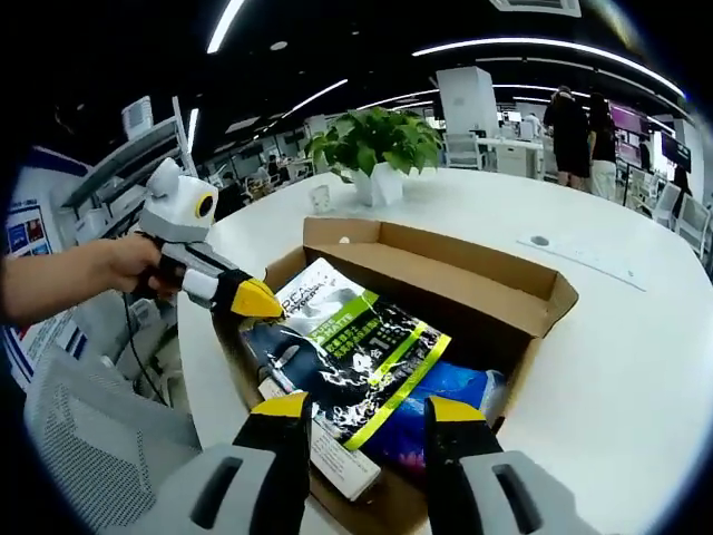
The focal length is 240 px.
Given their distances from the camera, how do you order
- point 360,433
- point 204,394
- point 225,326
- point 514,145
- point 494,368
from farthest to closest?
1. point 514,145
2. point 204,394
3. point 225,326
4. point 494,368
5. point 360,433

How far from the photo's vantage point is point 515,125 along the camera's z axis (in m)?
3.442

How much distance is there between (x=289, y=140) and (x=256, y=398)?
6983mm

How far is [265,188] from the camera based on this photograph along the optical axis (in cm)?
491.9

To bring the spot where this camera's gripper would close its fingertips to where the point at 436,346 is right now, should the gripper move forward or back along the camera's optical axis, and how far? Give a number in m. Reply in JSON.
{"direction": "forward", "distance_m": 0.043}

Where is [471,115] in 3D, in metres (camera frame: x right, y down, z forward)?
(2.245, -3.676, 3.666)

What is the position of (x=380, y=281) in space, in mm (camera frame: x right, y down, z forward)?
(13, -5, 221)

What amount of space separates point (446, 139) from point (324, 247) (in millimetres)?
3217

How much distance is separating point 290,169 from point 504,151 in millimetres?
4606

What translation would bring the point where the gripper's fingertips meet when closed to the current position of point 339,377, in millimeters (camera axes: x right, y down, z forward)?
(-31, 9, 31)

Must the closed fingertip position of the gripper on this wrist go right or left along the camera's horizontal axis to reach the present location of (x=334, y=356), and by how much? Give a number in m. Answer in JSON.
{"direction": "left", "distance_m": 0.035}

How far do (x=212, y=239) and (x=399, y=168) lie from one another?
894mm

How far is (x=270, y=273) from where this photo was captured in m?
0.283

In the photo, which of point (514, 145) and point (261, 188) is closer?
point (514, 145)

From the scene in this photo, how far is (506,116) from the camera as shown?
386.2 cm

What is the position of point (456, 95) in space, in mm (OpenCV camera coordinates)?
(1941, -4167, 3561)

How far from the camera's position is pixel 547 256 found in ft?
1.037

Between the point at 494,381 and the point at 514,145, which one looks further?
the point at 514,145

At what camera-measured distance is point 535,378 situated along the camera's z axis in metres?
0.176

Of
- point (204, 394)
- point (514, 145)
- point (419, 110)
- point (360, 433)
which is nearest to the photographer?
point (360, 433)

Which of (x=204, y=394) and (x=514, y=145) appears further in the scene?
(x=514, y=145)

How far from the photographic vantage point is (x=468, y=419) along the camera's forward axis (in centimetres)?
7.2

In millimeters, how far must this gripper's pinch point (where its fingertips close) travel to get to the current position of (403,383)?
29

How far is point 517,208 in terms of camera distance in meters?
0.492

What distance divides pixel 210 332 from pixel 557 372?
0.509 m

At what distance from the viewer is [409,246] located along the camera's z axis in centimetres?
36.5

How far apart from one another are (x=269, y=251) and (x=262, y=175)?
19.295ft
